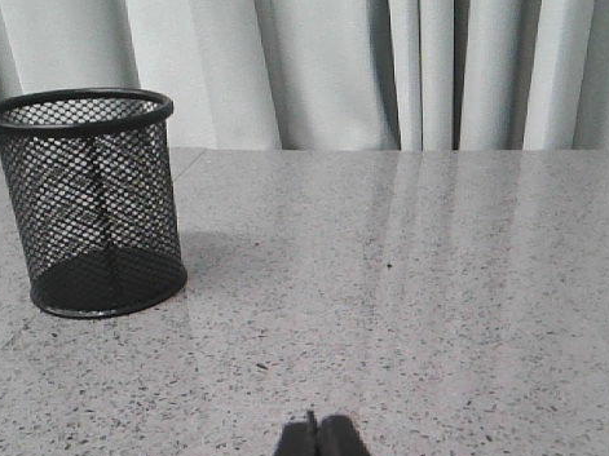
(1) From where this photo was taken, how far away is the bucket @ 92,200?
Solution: Approximately 0.299 meters.
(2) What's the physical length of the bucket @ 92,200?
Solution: 0.128 meters.
